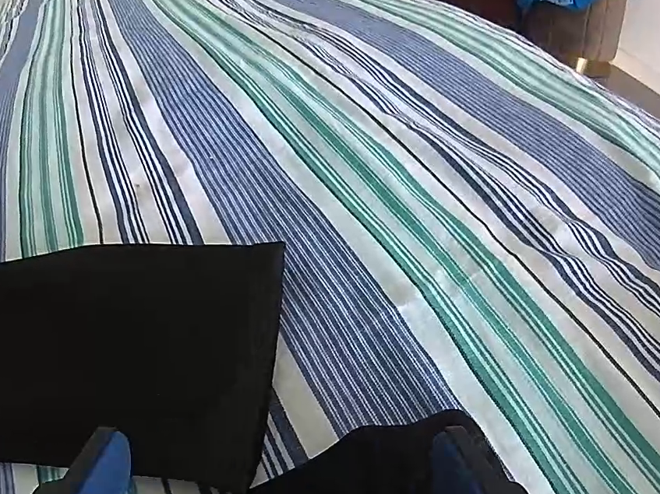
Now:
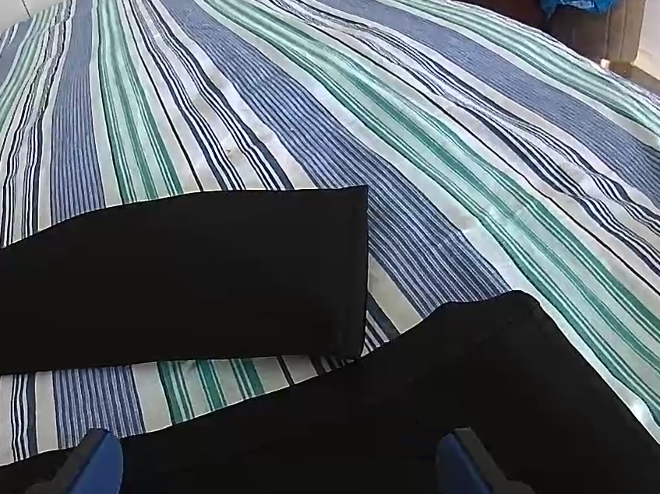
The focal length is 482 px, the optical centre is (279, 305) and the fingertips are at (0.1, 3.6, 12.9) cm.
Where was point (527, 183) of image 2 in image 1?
[489, 234]
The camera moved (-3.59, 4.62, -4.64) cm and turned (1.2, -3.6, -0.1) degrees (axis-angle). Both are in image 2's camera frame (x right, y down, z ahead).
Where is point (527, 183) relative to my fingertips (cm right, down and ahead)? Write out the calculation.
In image 1: (489, 234)
Lens distortion: too large to triangulate
Depth ≈ 26.5 cm
Right of the camera ≈ 15.6 cm
Down from the camera ≈ -7.7 cm
Offset = (right, down, depth) − fingertips = (15.6, -7.7, 26.5) − (0.1, 3.6, 12.9) = (15.5, -11.3, 13.6) cm
Between the fingers? no
